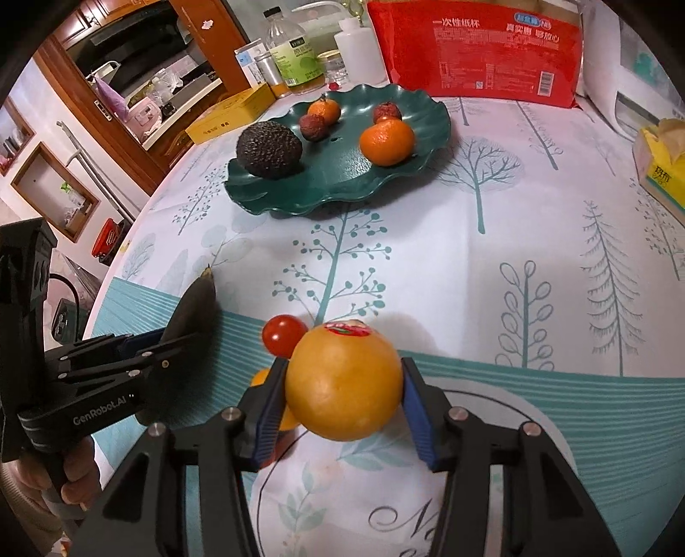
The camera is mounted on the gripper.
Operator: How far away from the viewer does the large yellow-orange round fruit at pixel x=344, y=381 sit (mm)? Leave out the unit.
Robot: 89
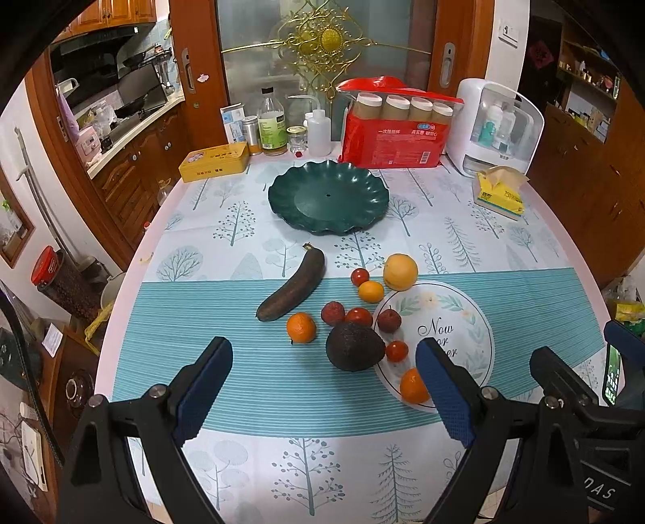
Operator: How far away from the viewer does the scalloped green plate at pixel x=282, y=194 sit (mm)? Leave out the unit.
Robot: 483
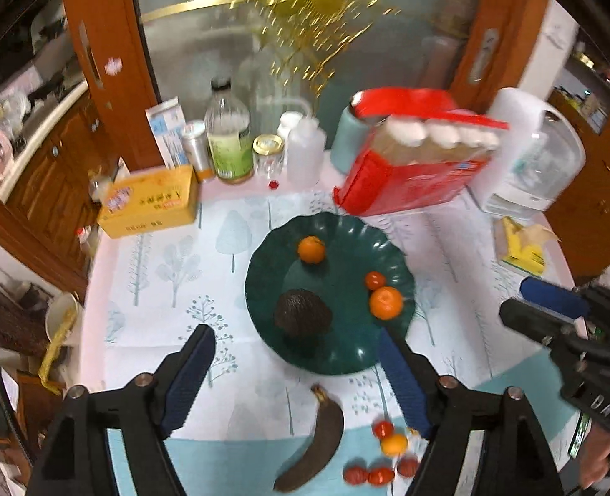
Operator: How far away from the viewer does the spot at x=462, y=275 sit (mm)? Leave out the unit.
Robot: 391
